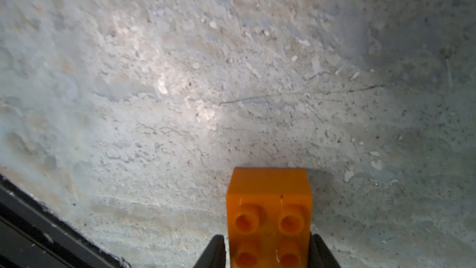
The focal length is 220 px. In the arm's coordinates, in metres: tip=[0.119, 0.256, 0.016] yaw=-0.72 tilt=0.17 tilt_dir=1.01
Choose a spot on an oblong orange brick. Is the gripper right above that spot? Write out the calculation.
Oblong orange brick: at (269, 199)
Where the gripper would land: (260, 247)
Offset right in the picture ~ 0.003 m
Offset up in the picture ~ 0.029 m
Picture right, in the arm's axes = (cos(yaw), sin(yaw)) = (cos(-0.72), sin(-0.72)) = (0.752, -0.659)
Picture up, in the arm's axes = (-sin(yaw), cos(yaw)) = (0.659, 0.752)
Move = offset right * picture right + offset up * picture up = 0.003 * (0.752, -0.659) + 0.029 * (0.659, 0.752) = (0.021, 0.020) m
New position = tip + move = (0.119, 0.256) + (0.021, 0.020) = (0.140, 0.276) m
Distance to move = sqrt(0.021**2 + 0.020**2) = 0.029 m
Lined up (within 0.02 m)? 0.029 >= 0.02, so no
